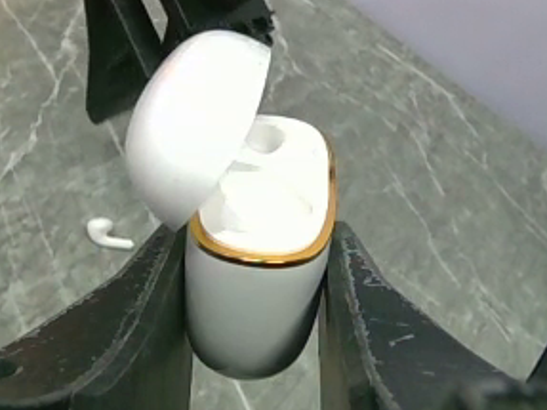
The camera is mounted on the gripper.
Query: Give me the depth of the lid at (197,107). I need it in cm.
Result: 11.2
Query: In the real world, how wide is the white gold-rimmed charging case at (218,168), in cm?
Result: 2.9
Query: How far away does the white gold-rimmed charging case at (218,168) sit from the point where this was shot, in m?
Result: 0.111
